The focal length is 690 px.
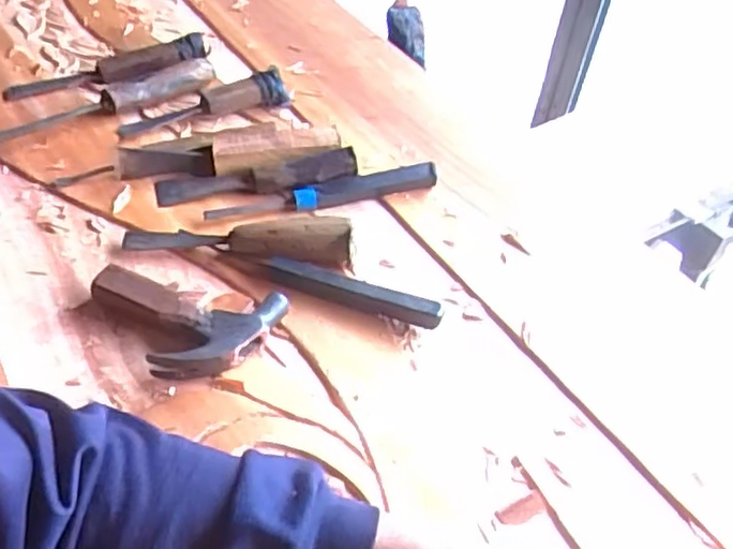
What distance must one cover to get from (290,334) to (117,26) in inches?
21.61

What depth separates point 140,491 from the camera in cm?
32.4

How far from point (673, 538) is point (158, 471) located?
343mm

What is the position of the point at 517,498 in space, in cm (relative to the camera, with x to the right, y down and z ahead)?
(10.4, 15.5, 47.5)

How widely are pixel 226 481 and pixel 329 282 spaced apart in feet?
0.88

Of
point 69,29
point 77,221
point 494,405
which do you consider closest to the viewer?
point 494,405

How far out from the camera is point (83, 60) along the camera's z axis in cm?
81.5

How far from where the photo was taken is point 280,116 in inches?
30.39

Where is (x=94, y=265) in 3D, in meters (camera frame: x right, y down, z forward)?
(-0.238, -0.008, 0.602)

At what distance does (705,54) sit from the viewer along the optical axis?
1.74m

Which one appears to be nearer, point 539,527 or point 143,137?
point 539,527

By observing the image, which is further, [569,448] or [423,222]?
[423,222]

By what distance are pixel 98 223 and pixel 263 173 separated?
0.16m

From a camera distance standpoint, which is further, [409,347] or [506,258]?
[506,258]

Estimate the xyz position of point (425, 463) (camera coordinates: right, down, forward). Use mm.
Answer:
(42, 135, 489)

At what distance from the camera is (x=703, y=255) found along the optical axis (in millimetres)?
856

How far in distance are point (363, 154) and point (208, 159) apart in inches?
6.42

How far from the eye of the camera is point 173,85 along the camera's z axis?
75.9cm

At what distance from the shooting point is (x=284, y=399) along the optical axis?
51.6cm

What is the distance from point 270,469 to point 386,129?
18.90 inches

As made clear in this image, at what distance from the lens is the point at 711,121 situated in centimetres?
175.4

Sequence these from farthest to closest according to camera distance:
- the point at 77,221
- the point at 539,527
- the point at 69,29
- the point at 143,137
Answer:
the point at 69,29 → the point at 143,137 → the point at 77,221 → the point at 539,527

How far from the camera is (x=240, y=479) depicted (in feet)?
1.09
